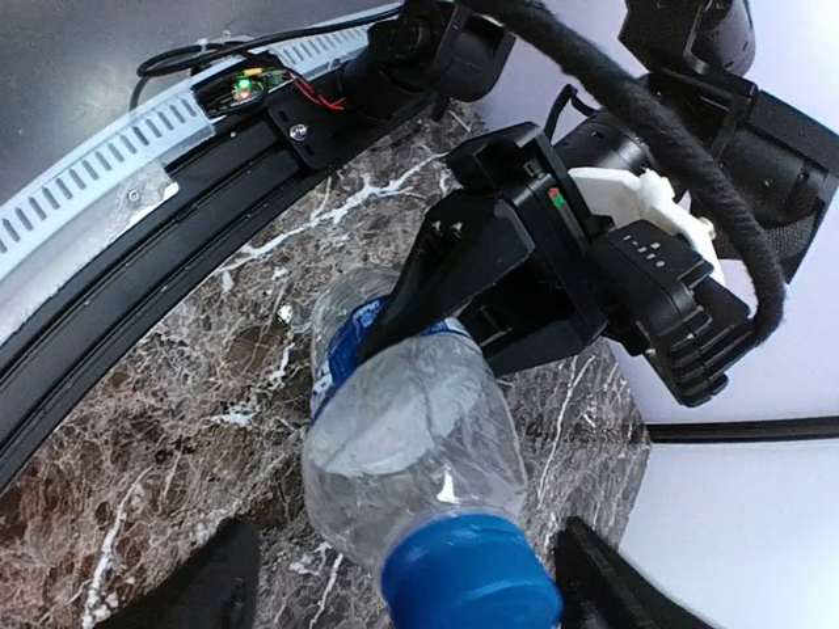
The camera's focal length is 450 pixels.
Operator: Tell me the sideways offset of the bottle relative to the end effector.
Robot: 0.5 centimeters right
Operator: Am I to the right of the blue cap, meaning I should slide left? (yes/no)
Robot: no
Operator: Compute the depth of the blue cap in camera coordinates.
Robot: 6.9 centimeters
